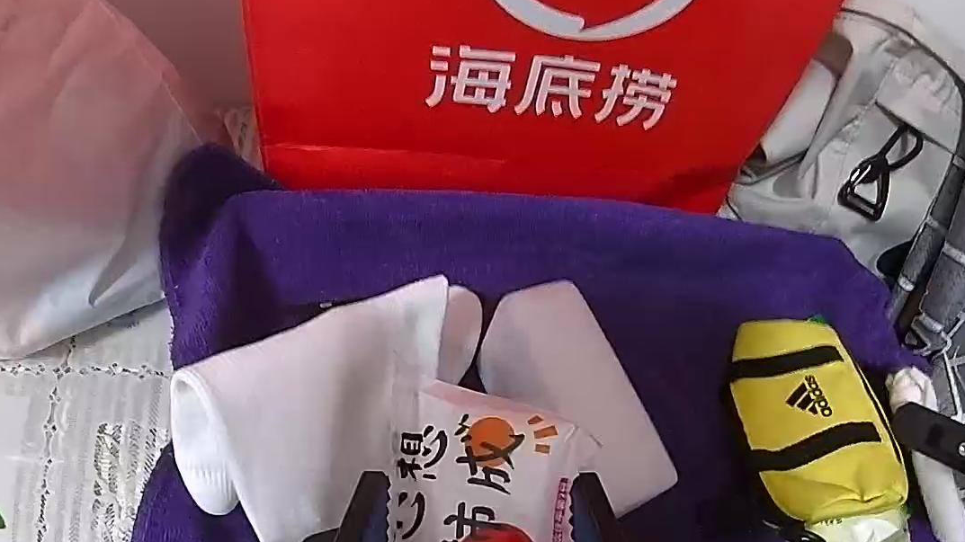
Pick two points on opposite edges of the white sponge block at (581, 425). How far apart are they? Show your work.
Real span ~ 8.0 cm
Edge pixels: (507, 295), (630, 510)
Apparent span = sqrt((630 - 507)**2 + (510 - 295)**2) = 248 px
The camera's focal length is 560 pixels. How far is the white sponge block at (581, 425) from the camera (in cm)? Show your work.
Distance = focal length * real span / apparent span = 560 * 8.0 / 248 = 18.1 cm
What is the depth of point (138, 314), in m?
0.210
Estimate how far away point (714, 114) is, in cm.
20.7
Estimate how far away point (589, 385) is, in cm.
17.2
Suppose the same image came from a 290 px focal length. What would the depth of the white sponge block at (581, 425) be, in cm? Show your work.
Distance = focal length * real span / apparent span = 290 * 8.0 / 248 = 9.4 cm
